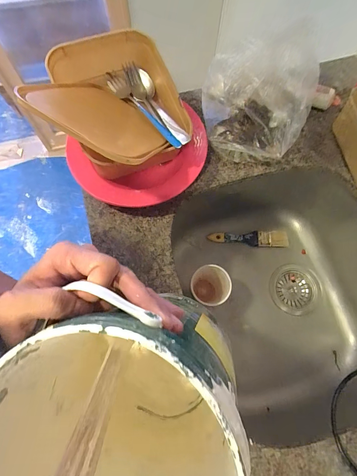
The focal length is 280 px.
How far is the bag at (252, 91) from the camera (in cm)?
45.5
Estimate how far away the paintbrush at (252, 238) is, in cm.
64.4
